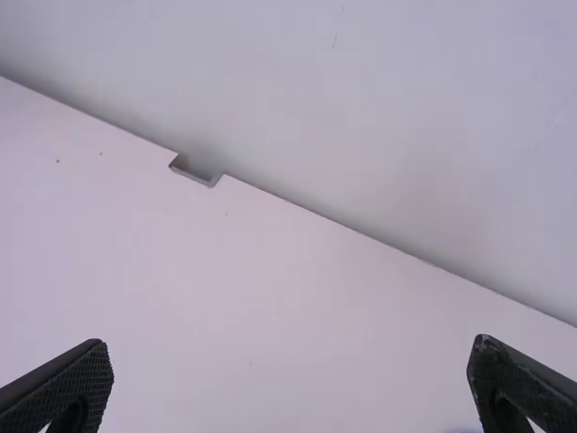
Operator: Out of the spot at pixel <195, 178> and the spot at pixel <48, 252>, which one is the farther away? Answer in a sentence.
Robot: The spot at pixel <195, 178> is more distant.
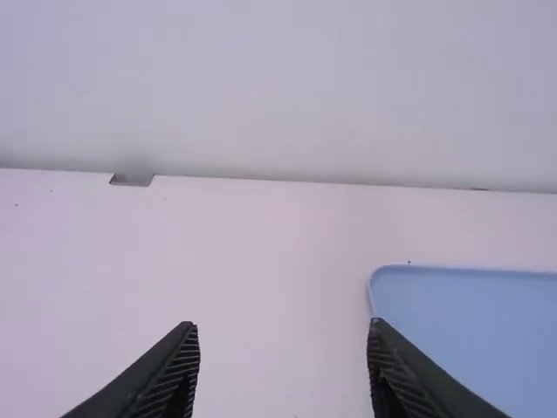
Operator: Out of the spot at pixel <14, 147> and the spot at pixel <404, 68>, which one is the farther away? Answer in a sentence.
Robot: The spot at pixel <14, 147> is more distant.
